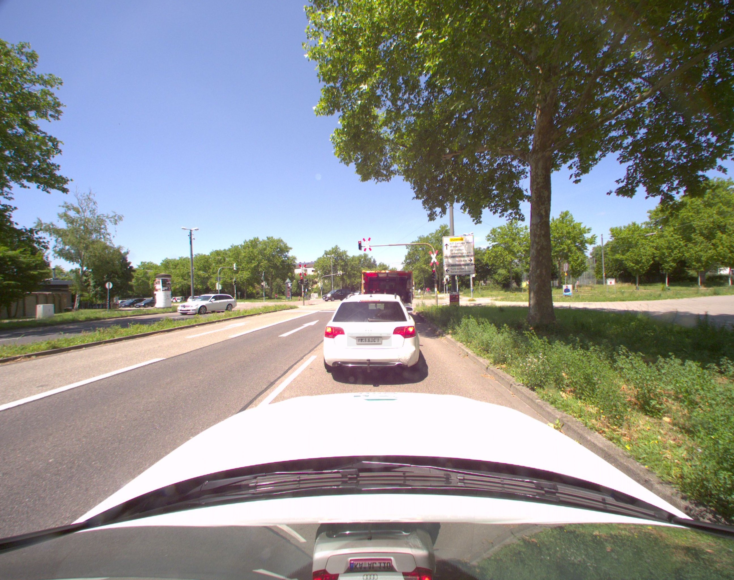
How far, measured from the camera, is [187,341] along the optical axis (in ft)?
28.4

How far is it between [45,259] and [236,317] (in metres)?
22.6

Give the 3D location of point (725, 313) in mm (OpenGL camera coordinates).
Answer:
(15070, -1034, -11717)

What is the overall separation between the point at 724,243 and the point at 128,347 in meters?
47.4

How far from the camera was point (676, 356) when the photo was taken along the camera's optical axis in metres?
5.01

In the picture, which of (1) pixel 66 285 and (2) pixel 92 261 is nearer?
(2) pixel 92 261

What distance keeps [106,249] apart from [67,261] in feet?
11.9

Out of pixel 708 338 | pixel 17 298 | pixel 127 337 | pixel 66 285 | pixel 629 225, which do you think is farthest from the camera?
pixel 629 225

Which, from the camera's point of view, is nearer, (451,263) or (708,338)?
(708,338)

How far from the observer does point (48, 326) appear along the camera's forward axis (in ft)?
46.0

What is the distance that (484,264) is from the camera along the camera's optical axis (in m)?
59.9

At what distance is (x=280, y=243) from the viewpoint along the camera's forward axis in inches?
2818

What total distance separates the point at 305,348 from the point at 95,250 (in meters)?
36.9

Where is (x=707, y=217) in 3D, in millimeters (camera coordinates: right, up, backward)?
(47401, 9943, -38848)

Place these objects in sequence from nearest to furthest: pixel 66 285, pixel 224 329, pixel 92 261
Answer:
pixel 224 329 < pixel 92 261 < pixel 66 285

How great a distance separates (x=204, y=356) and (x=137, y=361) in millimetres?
1406

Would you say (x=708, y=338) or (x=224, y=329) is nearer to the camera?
(x=708, y=338)

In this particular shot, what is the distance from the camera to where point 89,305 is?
45.6 meters

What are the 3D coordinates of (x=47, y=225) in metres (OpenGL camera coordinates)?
(-33.56, 6.38, -28.44)

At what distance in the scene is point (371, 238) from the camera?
25.7 metres

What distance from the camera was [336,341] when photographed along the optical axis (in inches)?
177

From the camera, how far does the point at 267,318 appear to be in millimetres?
15620

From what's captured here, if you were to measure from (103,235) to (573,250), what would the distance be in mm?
68615
